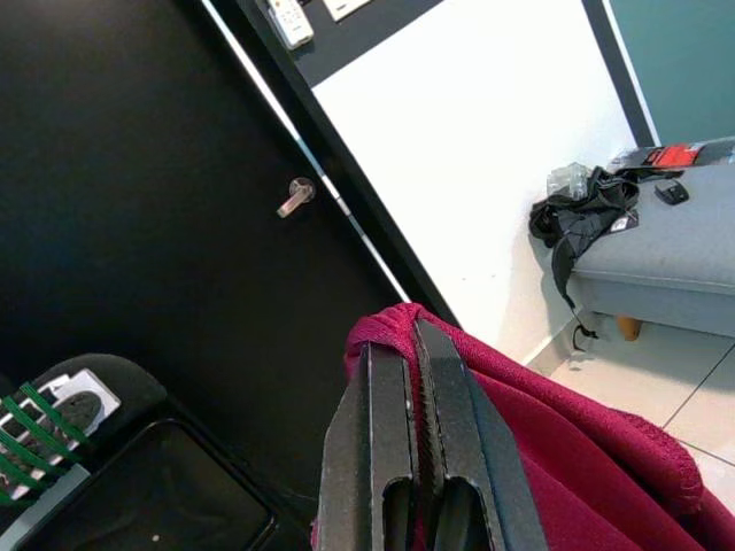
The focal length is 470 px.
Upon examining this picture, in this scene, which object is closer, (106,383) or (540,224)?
(106,383)

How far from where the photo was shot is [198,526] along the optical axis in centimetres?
96.0

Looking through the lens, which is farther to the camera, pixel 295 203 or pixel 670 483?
pixel 295 203

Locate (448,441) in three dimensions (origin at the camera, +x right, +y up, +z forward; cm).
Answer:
(1.3, -2.7, 7.3)

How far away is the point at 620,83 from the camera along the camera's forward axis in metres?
1.262

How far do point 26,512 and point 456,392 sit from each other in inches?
43.39

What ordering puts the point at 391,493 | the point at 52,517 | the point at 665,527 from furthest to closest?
the point at 52,517, the point at 665,527, the point at 391,493

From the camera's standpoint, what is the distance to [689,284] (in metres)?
0.904

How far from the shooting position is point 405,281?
121.0 centimetres

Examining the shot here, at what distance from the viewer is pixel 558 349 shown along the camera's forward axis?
129.3cm

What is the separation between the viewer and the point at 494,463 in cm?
7.2

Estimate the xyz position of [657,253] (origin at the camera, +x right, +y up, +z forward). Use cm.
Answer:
(60.0, 3.2, 95.2)

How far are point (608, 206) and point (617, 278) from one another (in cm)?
17.9

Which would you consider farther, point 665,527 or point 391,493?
point 665,527

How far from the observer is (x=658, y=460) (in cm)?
11.0

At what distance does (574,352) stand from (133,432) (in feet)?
3.706

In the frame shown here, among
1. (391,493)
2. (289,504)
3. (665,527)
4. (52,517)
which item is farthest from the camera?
(289,504)

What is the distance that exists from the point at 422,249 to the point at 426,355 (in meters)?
1.049

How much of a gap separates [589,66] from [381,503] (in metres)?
1.422

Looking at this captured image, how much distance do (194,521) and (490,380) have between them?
1.051 meters

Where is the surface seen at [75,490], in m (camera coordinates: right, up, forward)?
(-0.546, -0.416, 0.864)

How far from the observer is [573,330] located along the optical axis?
4.282 ft

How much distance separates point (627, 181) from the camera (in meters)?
1.109
